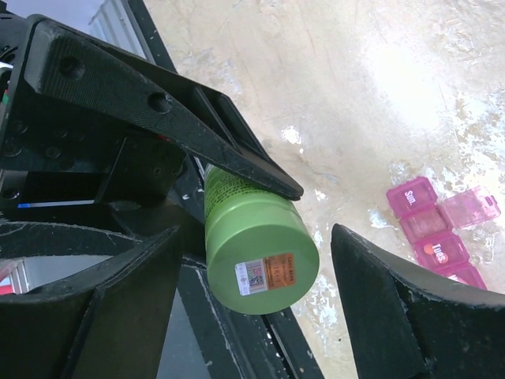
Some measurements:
breadth of the green bottle at pixel (262, 250):
4.8 cm
